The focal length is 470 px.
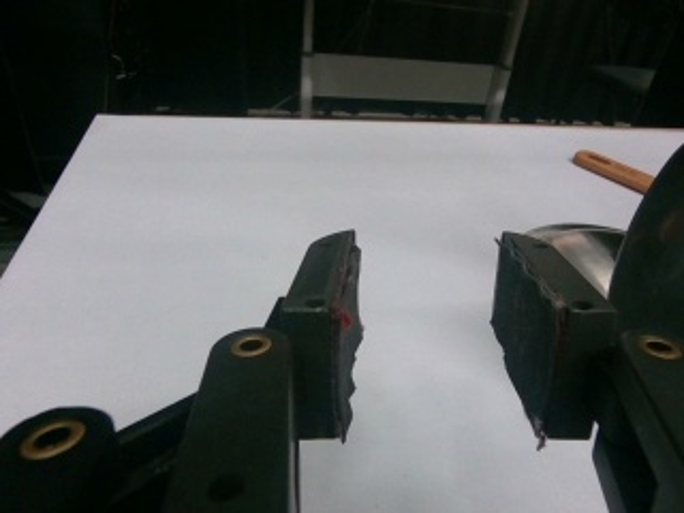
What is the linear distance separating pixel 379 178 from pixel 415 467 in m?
0.216

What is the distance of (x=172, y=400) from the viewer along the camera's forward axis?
0.173m

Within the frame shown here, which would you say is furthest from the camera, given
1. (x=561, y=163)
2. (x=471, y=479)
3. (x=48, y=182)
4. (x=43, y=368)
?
(x=48, y=182)

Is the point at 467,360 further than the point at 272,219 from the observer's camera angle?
No

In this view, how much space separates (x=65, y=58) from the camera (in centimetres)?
126.1

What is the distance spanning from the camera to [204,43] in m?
1.610

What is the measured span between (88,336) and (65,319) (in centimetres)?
1.6

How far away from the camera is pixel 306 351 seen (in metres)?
0.076

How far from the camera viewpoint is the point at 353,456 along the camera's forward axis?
6.23 inches

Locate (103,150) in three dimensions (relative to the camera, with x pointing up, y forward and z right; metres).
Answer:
(0.071, 0.327, -0.159)

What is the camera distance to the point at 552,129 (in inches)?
17.85

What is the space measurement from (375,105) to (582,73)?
0.953 meters

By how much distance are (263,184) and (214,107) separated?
1546mm

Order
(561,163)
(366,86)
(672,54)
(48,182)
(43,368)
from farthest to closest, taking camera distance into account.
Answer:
(366,86) > (48,182) > (672,54) > (561,163) > (43,368)

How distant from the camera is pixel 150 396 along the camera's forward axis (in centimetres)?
17.3

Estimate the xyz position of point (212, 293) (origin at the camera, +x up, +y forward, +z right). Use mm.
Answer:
(-17, 220, -59)

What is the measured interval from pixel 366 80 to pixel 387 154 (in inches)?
55.69

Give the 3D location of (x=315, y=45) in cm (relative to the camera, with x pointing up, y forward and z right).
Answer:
(80.9, 179.7, -9.9)

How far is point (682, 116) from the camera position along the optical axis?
1.294 m

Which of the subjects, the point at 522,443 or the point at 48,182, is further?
the point at 48,182

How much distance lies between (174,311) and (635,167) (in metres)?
0.396

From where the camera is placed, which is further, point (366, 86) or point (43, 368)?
point (366, 86)

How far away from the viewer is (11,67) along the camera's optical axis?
125.3 centimetres
